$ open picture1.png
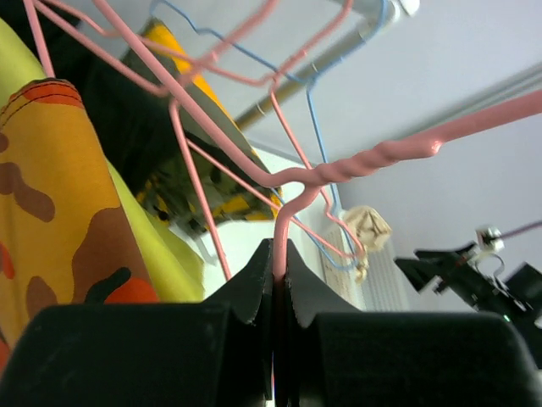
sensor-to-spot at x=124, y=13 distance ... 48 cm.
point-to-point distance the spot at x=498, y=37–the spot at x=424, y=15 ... 20 cm.
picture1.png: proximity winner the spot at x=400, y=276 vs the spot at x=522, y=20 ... The spot at x=522, y=20.
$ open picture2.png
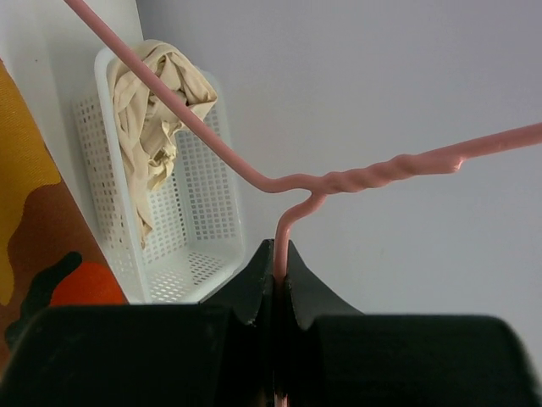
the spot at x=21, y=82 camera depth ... 38 cm.
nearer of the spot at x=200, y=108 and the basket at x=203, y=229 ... The spot at x=200, y=108.
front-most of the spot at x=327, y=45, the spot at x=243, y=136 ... The spot at x=327, y=45.
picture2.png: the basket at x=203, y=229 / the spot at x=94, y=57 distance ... 33 cm.
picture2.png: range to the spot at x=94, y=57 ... 47 cm.
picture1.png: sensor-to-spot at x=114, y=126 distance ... 32 cm.
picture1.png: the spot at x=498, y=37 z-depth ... 65 cm.
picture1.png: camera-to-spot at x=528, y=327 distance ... 51 cm.
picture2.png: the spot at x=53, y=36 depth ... 42 cm.
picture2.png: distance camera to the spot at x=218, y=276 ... 55 cm.
